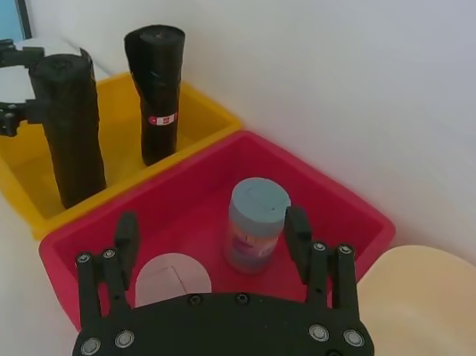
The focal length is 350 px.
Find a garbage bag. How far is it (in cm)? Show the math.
Position in the image: (72, 133)
Opposite edges: (44, 135), (99, 122)
Size in the image = sqrt((99 - 44)^2 + (135 - 122)^2) = 57 px
Actual size: about 4.6 cm
Depth = focal length * actual size / size in the image = 350 * 4.6 / 57 = 28.2 cm
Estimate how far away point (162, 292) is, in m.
0.221
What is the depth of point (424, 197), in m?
0.289
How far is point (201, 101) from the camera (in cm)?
43.3
